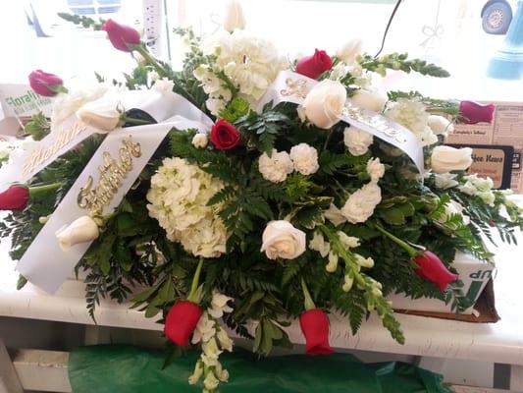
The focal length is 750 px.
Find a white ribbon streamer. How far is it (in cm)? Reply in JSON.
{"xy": [68, 210], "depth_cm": 105.4}
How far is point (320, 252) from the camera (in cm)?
101.4
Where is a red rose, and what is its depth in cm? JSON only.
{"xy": [182, 321], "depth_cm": 98.2}
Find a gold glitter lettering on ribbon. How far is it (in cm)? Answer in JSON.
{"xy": [108, 178], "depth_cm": 104.4}
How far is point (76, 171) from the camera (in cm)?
109.3
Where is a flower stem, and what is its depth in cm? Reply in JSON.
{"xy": [195, 284], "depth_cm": 102.2}
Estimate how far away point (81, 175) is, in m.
1.057
